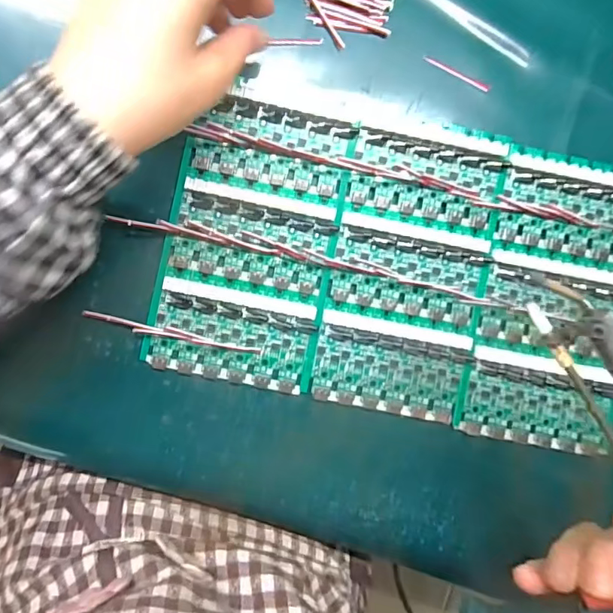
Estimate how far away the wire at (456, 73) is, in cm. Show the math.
Opposite edges: (423, 58), (489, 91)
Real span ≈ 4.8 cm
Apparent span = sqrt((489 - 423)^2 + (91 - 58)^2) = 74 px
Focal length ≈ 470 px
Distance from the camera = focal length * real span / apparent span = 470 * 4.8 / 74 = 30.5 cm
